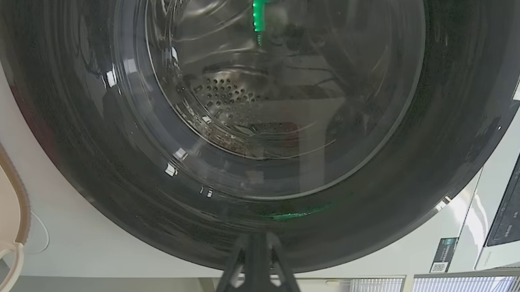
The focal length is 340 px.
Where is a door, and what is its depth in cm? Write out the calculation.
Position in the image: (474, 121)
Opposite edges: (21, 111), (514, 111)
Size in the image = 514 - 21 = 493 px
Actual size ≈ 46.9 cm
Depth = focal length · actual size / size in the image = 340 · 46.9 / 493 = 32.3 cm
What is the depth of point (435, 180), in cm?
34.5
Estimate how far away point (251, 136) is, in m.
0.394
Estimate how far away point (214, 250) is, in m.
0.410
